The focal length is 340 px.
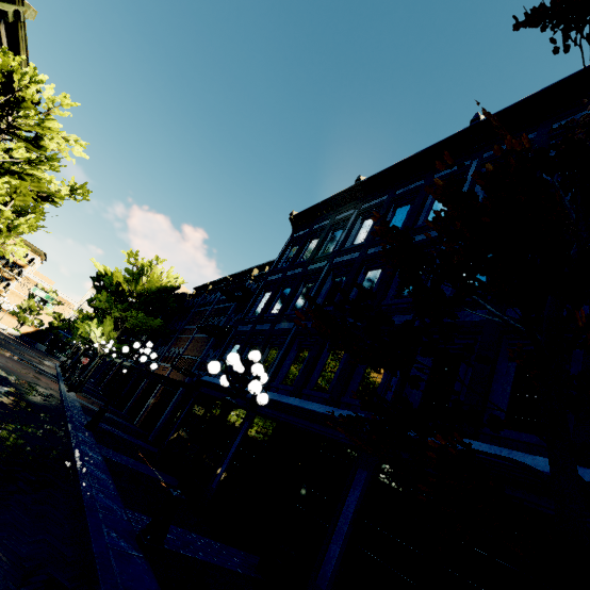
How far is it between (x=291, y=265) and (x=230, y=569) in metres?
12.0

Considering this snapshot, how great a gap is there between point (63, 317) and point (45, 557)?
5596 cm

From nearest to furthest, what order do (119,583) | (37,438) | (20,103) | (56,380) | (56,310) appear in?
1. (119,583)
2. (37,438)
3. (20,103)
4. (56,380)
5. (56,310)

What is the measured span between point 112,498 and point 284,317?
8010 mm

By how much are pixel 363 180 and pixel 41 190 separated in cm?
1963

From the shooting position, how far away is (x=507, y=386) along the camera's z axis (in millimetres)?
5910

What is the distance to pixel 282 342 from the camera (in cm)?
1230

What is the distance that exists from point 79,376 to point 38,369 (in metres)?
4.71

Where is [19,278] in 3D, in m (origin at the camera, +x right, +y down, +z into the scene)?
(-41.69, -2.42, 51.38)

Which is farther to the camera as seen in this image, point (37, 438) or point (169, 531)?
point (37, 438)

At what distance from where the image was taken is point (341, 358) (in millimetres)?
9597

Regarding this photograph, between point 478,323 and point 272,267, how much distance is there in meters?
12.1

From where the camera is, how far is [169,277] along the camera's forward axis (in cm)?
2550

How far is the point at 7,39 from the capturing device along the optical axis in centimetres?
1791

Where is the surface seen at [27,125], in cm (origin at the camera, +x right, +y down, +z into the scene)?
(-1143, -722, 1474)

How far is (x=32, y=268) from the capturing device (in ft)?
178

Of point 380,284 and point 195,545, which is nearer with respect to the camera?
point 195,545

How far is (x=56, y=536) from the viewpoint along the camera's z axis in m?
4.58

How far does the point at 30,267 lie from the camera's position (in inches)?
2059

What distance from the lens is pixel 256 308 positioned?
1636 centimetres

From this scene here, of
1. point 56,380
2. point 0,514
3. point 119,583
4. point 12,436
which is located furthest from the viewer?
point 56,380

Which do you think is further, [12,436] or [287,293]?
[287,293]

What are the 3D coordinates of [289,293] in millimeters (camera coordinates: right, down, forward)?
(-244, -43, 14331)
